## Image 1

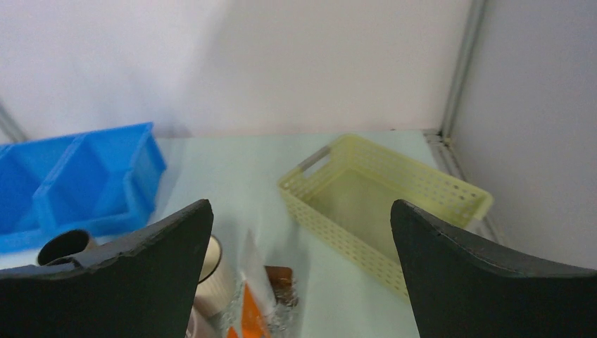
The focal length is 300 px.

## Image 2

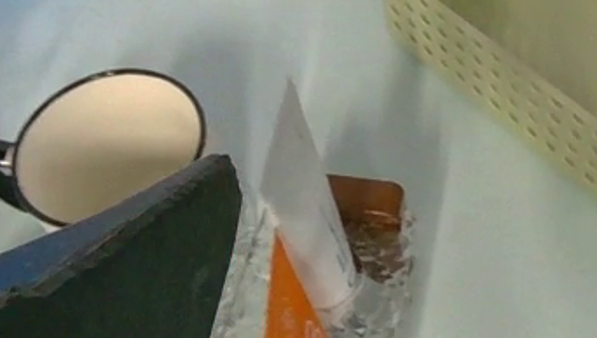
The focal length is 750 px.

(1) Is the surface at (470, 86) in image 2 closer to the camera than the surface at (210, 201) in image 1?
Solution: Yep
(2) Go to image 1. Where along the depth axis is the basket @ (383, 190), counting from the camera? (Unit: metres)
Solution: 0.59
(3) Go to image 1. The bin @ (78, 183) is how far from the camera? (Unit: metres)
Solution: 0.60
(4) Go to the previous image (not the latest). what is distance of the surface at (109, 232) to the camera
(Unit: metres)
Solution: 0.55
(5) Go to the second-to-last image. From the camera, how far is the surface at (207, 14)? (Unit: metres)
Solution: 0.64
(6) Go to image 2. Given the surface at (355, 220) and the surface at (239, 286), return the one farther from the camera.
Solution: surface at (239, 286)
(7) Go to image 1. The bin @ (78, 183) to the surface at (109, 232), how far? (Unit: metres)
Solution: 0.14
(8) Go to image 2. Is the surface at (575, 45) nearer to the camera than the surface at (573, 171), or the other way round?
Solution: surface at (573, 171)
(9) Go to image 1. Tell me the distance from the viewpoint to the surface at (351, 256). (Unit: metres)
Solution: 0.47
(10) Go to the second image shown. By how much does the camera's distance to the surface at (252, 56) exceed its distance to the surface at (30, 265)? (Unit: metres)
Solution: 0.42
